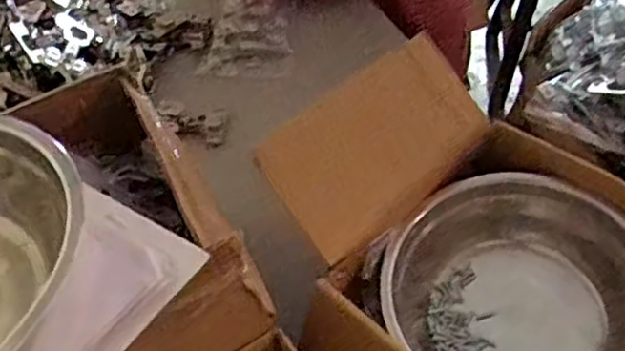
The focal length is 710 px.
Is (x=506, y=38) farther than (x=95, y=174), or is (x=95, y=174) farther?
(x=506, y=38)

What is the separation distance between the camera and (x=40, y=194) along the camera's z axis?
0.488 metres

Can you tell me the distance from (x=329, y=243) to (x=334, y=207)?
1.66 inches

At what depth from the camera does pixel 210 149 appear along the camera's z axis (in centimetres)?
89.5

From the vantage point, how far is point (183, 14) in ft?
3.562

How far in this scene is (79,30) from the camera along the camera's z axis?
0.955m

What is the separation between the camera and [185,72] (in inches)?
39.09

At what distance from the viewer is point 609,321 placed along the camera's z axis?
0.666 meters

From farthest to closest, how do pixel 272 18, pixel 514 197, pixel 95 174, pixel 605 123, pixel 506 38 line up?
pixel 506 38 → pixel 272 18 → pixel 605 123 → pixel 514 197 → pixel 95 174

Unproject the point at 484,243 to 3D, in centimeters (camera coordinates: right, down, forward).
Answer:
(17.7, 7.0, 72.8)

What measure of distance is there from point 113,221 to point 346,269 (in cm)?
22.0

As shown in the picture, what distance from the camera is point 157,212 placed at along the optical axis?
637mm

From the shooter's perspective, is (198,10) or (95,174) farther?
(198,10)

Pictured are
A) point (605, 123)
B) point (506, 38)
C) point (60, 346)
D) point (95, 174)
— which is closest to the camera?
point (60, 346)

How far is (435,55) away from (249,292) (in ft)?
1.001

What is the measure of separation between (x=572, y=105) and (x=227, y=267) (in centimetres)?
48.7

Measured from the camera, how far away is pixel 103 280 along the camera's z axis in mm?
470

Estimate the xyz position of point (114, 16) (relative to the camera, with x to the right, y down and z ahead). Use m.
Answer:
(-0.286, -0.230, 1.033)

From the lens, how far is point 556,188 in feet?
2.323

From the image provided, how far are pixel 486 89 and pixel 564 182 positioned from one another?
167.1 cm

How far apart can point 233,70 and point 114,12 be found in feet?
0.681

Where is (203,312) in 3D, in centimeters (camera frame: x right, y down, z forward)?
(-8.3, 10.5, 54.4)

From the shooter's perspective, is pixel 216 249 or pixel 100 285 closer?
pixel 100 285
